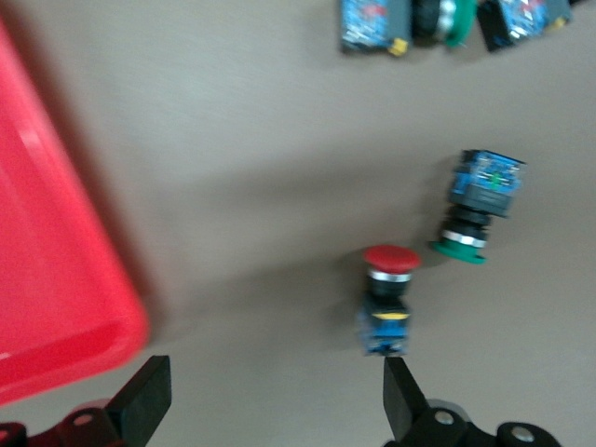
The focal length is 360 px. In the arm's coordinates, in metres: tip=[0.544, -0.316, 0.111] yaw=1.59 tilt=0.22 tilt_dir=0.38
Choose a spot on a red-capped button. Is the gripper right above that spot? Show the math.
Red-capped button: at (396, 260)
Going straight down, the gripper lands at: (274, 264)
Gap right in the picture ≈ 0.086 m
Gap up in the picture ≈ 0.009 m
Picture right, in the arm's axes = (cos(yaw), sin(yaw)) = (cos(1.59), sin(1.59)) = (-0.019, 1.000)
Picture up, in the arm's axes = (-sin(yaw), cos(yaw)) = (-1.000, -0.019)
Move = gap right × picture right + gap up × picture up = 0.086 × (-0.019, 1.000) + 0.009 × (-1.000, -0.019) = (-0.011, 0.086) m
Target = tip + move = (0.544, -0.316) + (-0.011, 0.086) = (0.533, -0.230) m
Distance to move = √((-0.011)² + 0.086²) = 0.087 m
Lined up (within 0.02 m)? 0.087 ≥ 0.02, so no
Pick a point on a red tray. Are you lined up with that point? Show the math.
Red tray: at (73, 321)
Going straight down, the gripper lands at: (274, 264)
Gap right in the picture ≈ -0.154 m
Gap up in the picture ≈ -0.035 m
Picture right, in the arm's axes = (cos(yaw), sin(yaw)) = (cos(1.59), sin(1.59)) = (-0.019, 1.000)
Picture up, in the arm's axes = (-sin(yaw), cos(yaw)) = (-1.000, -0.019)
Move = gap right × picture right + gap up × picture up = -0.154 × (-0.019, 1.000) + (-0.035) × (-1.000, -0.019) = (0.038, -0.153) m
Target = tip + move = (0.544, -0.316) + (0.038, -0.153) = (0.582, -0.469) m
Distance to move = √(0.038² + (-0.153)²) = 0.158 m
Lined up (within 0.02 m)? 0.158 ≥ 0.02, so no
